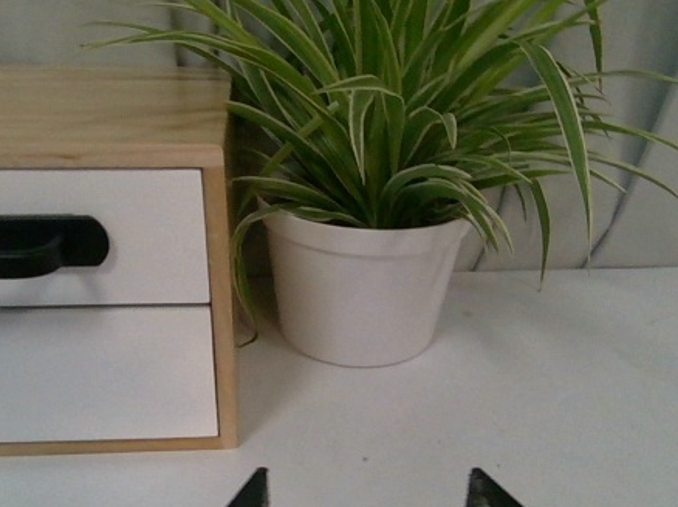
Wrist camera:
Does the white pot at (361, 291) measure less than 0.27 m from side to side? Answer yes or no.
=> Yes.
